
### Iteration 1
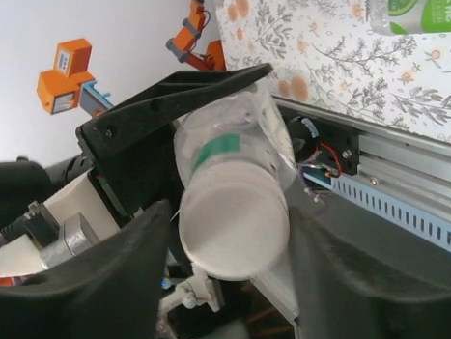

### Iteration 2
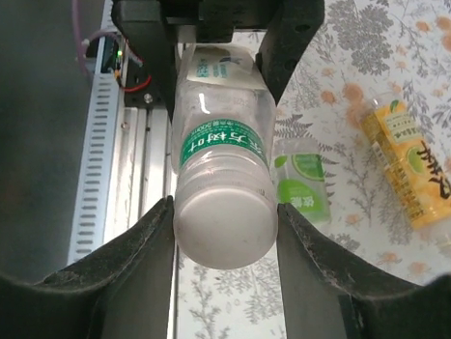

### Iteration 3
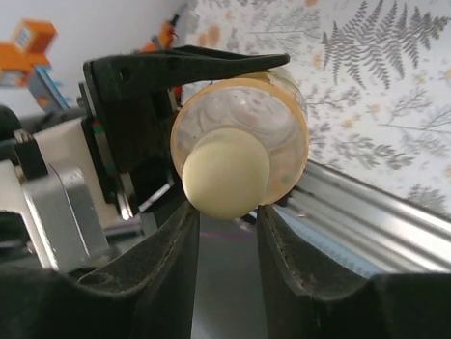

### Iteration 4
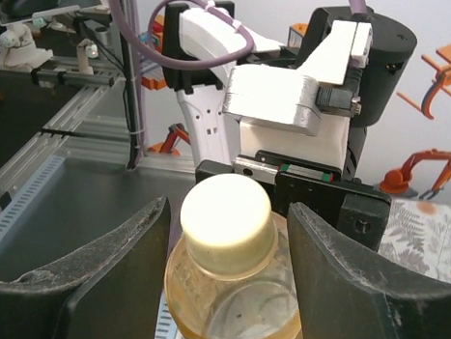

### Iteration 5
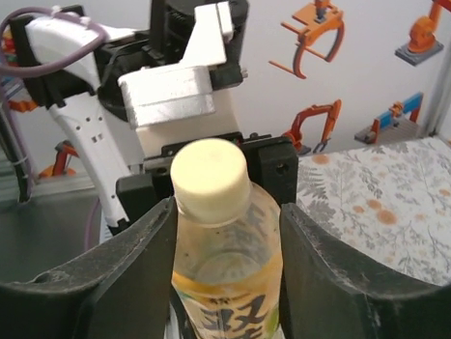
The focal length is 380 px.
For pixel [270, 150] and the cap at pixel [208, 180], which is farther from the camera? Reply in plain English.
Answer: Ranking pixel [270, 150] and the cap at pixel [208, 180] by depth, the farther comes out as pixel [270, 150].
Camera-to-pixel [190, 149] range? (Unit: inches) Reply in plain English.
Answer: The estimated depth of pixel [190, 149] from the camera is 6.0 inches.
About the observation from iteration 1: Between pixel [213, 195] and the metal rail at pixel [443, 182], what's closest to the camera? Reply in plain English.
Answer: Between the metal rail at pixel [443, 182] and pixel [213, 195], the nearer to the camera turns out to be pixel [213, 195].
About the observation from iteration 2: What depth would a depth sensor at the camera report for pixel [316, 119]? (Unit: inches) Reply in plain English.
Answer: From where the picture was taken, pixel [316, 119] is about 21.2 inches away.
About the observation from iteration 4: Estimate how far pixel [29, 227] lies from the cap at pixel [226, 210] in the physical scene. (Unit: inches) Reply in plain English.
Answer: Pixel [29, 227] lies at a distance from the cap at pixel [226, 210] of about 29.7 inches.
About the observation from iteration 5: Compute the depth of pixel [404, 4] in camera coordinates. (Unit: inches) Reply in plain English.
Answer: Pixel [404, 4] lies at roughly 31.3 inches from the camera.
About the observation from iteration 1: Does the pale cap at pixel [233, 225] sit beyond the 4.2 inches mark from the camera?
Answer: Yes
